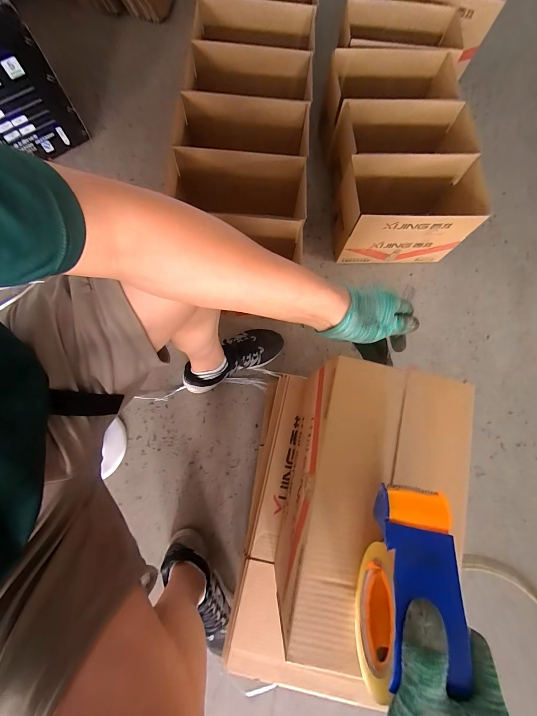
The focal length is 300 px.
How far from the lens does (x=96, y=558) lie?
0.40 meters

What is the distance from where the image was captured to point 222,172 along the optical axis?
789 millimetres

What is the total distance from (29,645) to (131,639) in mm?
102

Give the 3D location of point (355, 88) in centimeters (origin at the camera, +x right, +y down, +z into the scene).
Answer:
(27.2, -84.7, 93.4)

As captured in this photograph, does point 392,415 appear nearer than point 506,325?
Yes

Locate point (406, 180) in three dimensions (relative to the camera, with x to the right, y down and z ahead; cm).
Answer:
(39.2, -50.6, 84.6)

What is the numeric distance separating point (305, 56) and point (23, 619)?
129.3 centimetres

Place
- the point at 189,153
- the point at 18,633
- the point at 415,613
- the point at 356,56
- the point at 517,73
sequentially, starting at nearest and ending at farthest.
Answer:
1. the point at 415,613
2. the point at 18,633
3. the point at 189,153
4. the point at 356,56
5. the point at 517,73

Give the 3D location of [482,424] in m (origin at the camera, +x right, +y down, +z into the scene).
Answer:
(0.603, 0.189, 0.838)

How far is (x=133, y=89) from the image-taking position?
1002mm

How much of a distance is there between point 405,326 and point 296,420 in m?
0.28

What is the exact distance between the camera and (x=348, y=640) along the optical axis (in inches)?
12.33

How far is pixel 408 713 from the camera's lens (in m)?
0.20

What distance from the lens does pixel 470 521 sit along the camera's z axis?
783 mm

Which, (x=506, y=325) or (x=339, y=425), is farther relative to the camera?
(x=506, y=325)

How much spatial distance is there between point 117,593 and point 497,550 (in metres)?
0.89

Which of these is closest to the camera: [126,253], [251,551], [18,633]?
[126,253]

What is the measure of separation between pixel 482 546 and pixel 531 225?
39.50 inches

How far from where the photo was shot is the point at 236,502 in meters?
0.77

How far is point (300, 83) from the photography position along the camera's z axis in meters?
0.91

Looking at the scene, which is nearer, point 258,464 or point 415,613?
point 415,613

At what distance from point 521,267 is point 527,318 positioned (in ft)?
0.55

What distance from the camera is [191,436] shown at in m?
0.80
